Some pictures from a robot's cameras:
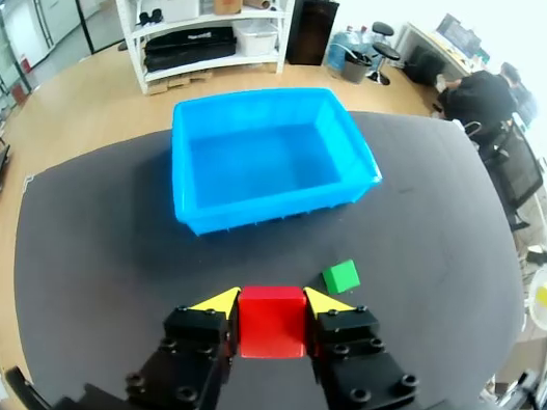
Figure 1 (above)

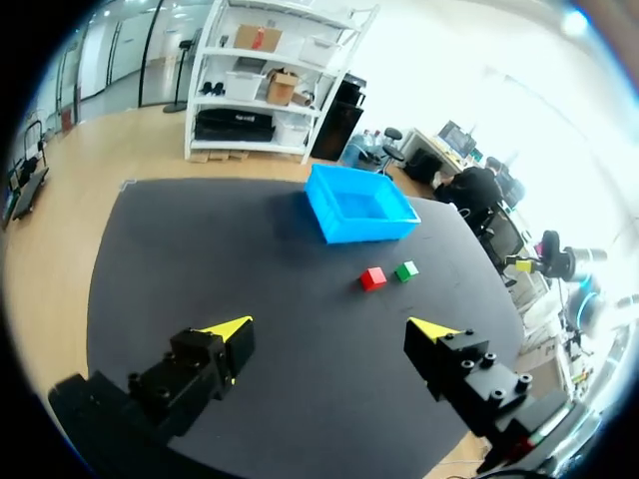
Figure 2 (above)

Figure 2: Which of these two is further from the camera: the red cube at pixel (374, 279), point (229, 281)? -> The red cube at pixel (374, 279).
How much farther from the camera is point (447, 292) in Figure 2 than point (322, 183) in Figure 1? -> 5.9in.
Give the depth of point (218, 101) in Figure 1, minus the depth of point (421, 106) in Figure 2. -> -72.9in.
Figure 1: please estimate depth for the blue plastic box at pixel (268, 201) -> 8.0in.
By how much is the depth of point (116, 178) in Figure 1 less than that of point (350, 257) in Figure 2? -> 4.8in.
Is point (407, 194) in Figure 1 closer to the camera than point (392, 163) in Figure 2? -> Yep.
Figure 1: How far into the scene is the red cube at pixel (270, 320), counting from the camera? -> 3.6in.
